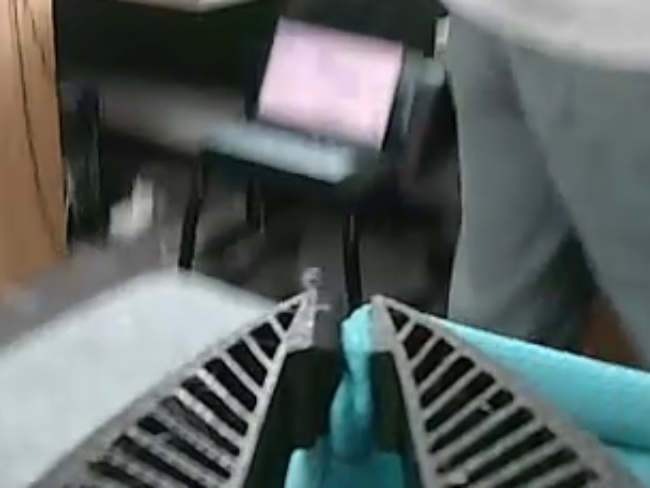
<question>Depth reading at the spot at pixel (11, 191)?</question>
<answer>roughly 2.22 m</answer>
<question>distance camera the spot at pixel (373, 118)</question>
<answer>roughly 2.02 m</answer>
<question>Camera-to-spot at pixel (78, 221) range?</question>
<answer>roughly 2.48 m</answer>
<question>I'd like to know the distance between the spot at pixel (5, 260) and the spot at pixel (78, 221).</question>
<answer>roughly 0.26 m</answer>
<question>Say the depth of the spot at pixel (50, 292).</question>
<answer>roughly 2.22 m</answer>
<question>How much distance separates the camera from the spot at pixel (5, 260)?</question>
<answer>roughly 2.25 m</answer>
